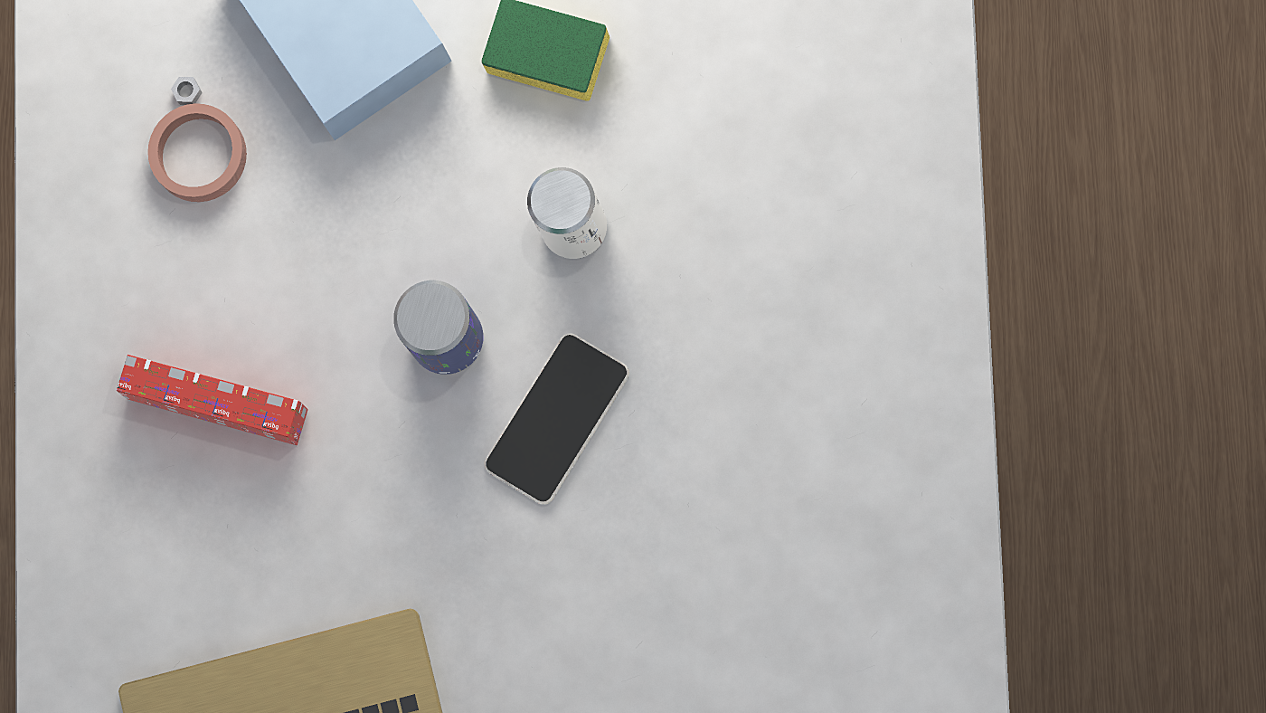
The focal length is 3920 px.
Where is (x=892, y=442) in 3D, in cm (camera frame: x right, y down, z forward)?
(25.4, 8.3, 382.5)

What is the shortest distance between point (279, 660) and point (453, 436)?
277mm

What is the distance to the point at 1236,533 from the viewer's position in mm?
4630

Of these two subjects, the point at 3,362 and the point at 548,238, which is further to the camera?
the point at 3,362

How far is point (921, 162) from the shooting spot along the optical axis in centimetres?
387.4

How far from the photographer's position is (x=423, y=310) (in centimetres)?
378.1

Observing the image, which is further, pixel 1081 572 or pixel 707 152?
pixel 1081 572

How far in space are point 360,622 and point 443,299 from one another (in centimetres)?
33.0

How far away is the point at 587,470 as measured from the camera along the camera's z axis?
384.8 centimetres

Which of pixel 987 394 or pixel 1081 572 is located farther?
pixel 1081 572

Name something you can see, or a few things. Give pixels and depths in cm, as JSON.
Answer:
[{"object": "nut", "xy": [181, 84], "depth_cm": 395.3}, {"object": "phone", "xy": [556, 418], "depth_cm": 385.2}]

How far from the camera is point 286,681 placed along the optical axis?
382.5 cm

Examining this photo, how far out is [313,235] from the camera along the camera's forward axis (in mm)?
3919

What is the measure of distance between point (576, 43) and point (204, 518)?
59.6cm

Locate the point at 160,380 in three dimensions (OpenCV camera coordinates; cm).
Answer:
(-46.5, 2.4, 385.4)

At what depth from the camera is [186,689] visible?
3833 mm

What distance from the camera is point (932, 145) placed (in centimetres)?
387.6

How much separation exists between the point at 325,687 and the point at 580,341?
420 mm
